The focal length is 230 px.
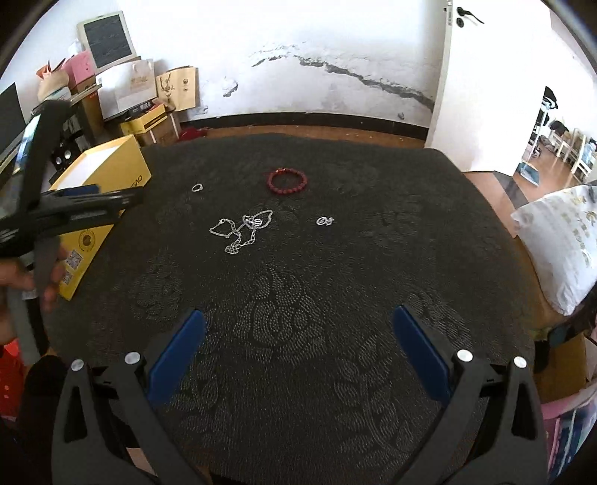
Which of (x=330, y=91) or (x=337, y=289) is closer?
(x=337, y=289)

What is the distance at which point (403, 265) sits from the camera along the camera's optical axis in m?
0.248

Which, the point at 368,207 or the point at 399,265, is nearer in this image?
the point at 399,265

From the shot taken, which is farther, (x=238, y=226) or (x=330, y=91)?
(x=330, y=91)

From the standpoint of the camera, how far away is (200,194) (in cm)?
34.6

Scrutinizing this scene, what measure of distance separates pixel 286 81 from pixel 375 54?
62.7cm

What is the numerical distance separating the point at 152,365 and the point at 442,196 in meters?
0.411

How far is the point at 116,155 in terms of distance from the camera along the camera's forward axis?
0.940 ft

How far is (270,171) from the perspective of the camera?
371mm

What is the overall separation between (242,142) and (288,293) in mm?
364

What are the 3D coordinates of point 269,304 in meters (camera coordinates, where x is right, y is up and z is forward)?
(-0.031, -0.062, 0.227)

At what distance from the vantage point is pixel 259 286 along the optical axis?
0.240 m

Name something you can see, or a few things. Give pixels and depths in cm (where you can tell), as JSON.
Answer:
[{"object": "red bead bracelet", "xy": [287, 181]}, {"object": "yellow box", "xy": [122, 164], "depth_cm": 30.6}, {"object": "silver chain necklace", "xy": [240, 230]}, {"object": "white patterned bag", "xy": [559, 238]}, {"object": "silver ring", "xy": [197, 187]}]

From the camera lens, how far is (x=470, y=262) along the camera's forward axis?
0.242m

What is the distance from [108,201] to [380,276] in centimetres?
27.1

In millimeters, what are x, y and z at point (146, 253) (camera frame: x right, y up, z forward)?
(-221, -14, 274)

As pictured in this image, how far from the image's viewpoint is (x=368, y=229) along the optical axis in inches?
11.15

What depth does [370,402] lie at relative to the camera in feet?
0.524
